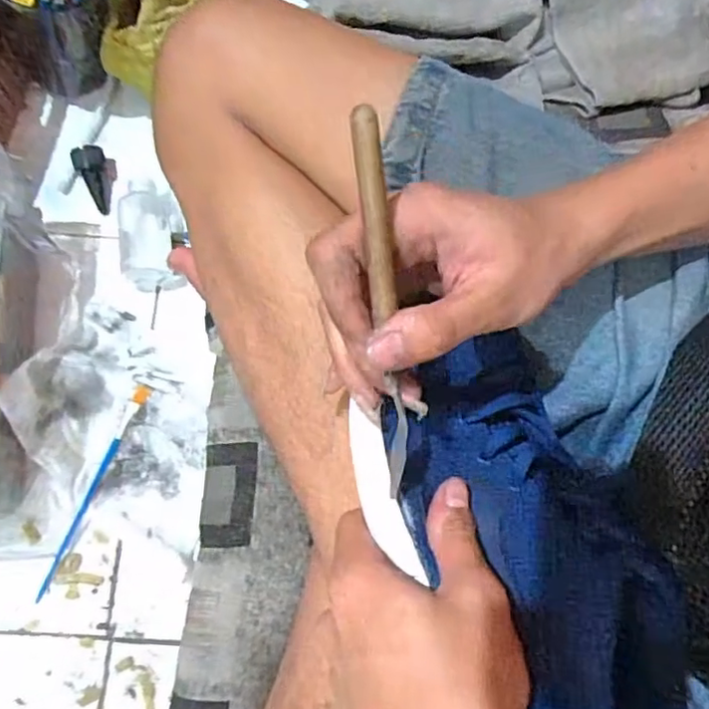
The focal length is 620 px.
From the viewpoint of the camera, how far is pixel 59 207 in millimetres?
503

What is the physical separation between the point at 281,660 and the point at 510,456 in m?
0.207

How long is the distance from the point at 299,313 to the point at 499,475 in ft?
0.446

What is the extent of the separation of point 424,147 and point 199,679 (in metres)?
0.346

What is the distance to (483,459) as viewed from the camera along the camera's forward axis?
29.6 centimetres

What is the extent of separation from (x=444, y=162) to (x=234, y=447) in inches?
8.96

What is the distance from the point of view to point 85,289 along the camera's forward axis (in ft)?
1.598

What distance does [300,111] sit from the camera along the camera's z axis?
0.359m

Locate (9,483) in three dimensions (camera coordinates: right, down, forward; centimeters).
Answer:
(-24.7, 9.2, 44.1)

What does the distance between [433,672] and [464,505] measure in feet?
0.271

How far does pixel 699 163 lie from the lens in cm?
29.1

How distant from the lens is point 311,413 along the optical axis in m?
0.336

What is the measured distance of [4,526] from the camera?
437mm

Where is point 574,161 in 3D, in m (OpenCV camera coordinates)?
(0.126, -0.111, 0.354)

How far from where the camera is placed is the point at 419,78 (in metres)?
0.357

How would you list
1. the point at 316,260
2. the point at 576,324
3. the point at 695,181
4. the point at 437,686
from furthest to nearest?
the point at 576,324 > the point at 695,181 > the point at 316,260 > the point at 437,686

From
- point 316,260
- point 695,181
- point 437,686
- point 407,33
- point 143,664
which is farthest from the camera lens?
point 407,33

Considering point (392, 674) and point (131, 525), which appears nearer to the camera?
point (392, 674)

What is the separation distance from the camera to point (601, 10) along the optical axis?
0.509m

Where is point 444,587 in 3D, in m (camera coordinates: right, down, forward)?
(0.035, 0.090, 0.238)

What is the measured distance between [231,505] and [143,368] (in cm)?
11.9

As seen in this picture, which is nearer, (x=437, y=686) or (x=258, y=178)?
(x=437, y=686)

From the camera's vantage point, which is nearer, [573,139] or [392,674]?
[392,674]
